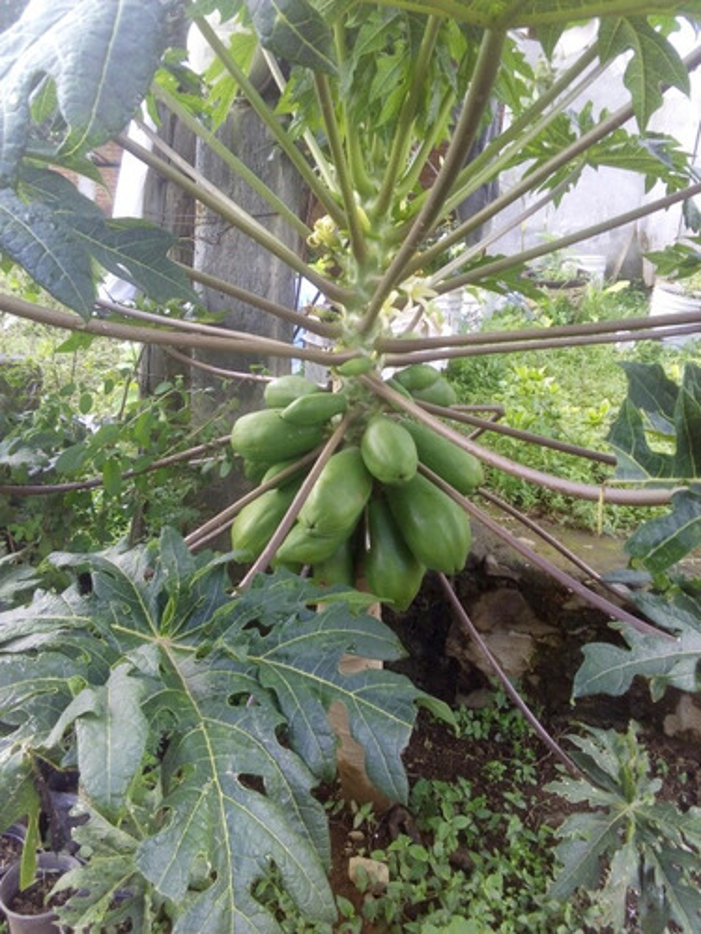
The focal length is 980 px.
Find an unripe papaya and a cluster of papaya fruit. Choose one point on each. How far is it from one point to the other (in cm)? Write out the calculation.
Unripe papaya: at (389, 559), depth ≈ 145.1 cm
Cluster of papaya fruit: at (357, 488), depth ≈ 139.8 cm
Offset in the image plane ≈ 11.7 cm
Depth offset = 145.1 − 139.8 = 5.3 cm
Total distance = √(offset in the image plane² + depth offset²) = √(11.7² + 5.3²) = 12.8 cm
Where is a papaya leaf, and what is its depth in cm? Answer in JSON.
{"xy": [100, 241], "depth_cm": 117.8}
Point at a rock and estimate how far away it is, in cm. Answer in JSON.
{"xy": [501, 634], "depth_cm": 204.8}
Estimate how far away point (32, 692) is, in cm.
108.5
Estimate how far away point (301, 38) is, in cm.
97.3
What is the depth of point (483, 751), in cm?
196.1
